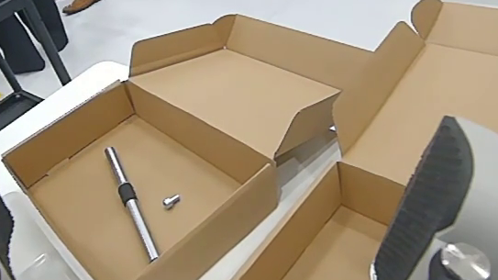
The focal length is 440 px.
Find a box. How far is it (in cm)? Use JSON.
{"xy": [168, 151], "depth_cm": 60.3}
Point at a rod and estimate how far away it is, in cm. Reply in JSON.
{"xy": [127, 195], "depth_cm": 54.3}
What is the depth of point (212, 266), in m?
0.466
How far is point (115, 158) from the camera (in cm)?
59.9
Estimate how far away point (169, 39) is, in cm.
70.8
